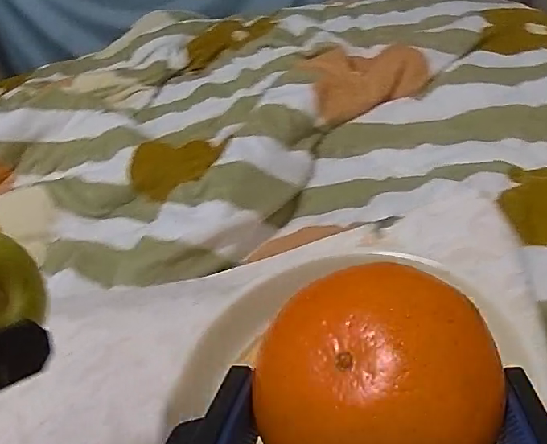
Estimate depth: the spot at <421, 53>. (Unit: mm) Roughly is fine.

The spot at <421, 53> sits about 814 mm away.

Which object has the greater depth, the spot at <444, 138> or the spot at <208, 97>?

the spot at <208, 97>

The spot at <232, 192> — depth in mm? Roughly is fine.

The spot at <232, 192> sits about 621 mm away.

